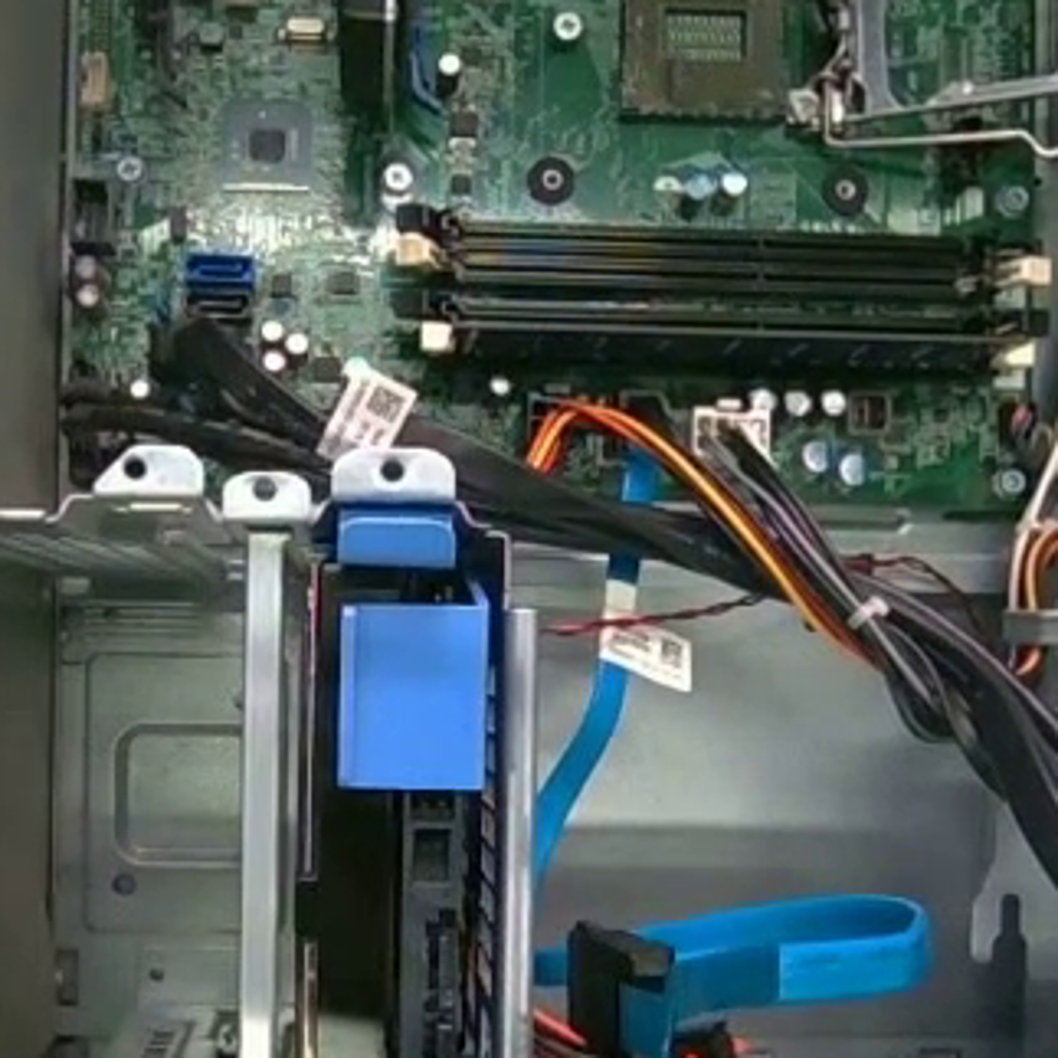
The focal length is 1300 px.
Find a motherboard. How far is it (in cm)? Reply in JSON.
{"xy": [460, 122], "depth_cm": 32.8}
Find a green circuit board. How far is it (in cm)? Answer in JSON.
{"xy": [221, 132], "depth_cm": 32.5}
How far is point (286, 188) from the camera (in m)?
0.326
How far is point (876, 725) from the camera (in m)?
0.351
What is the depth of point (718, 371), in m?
0.326
